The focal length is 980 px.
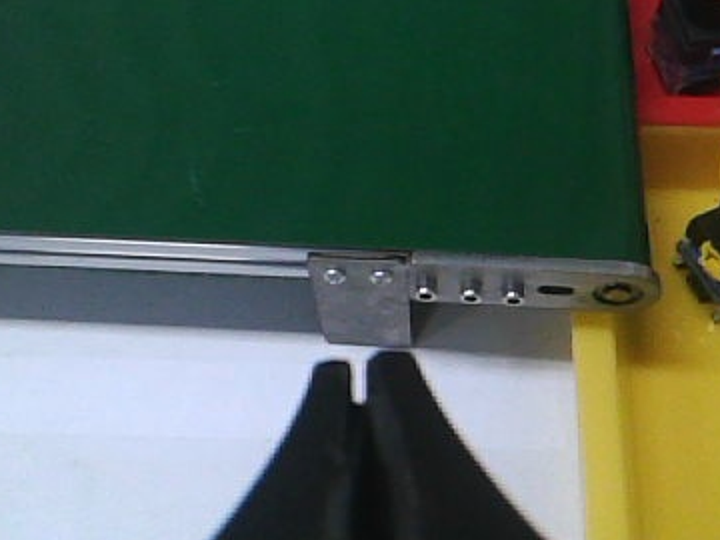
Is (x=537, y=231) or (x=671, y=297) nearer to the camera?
(x=537, y=231)

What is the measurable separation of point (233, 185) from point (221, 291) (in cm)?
7.2

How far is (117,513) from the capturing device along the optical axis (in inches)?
14.16

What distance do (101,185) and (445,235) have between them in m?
0.12

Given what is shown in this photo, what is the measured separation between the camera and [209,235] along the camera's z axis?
1.078 ft

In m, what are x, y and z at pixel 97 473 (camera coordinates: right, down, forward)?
(-0.095, 0.072, 0.366)

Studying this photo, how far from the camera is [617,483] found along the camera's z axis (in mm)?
327

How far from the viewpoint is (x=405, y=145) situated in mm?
340

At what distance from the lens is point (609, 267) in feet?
1.03

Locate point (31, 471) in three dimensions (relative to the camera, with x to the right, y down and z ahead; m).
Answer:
(-0.119, 0.072, 0.368)

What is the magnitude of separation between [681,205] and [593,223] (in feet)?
0.32

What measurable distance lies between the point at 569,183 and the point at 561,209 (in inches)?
0.43

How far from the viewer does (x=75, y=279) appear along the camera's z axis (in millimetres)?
402

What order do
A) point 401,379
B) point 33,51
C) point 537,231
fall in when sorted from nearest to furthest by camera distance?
point 401,379, point 537,231, point 33,51

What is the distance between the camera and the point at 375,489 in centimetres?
9.1

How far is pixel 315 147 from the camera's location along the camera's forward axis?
342mm

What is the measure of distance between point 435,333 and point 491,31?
0.385 feet

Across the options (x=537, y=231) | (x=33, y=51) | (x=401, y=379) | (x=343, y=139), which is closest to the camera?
(x=401, y=379)

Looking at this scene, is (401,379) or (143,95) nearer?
(401,379)

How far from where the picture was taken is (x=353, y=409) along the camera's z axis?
10.0 centimetres

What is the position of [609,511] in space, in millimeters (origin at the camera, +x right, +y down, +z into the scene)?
(79, 75, 323)

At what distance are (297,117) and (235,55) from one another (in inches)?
1.52

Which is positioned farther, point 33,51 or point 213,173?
point 33,51
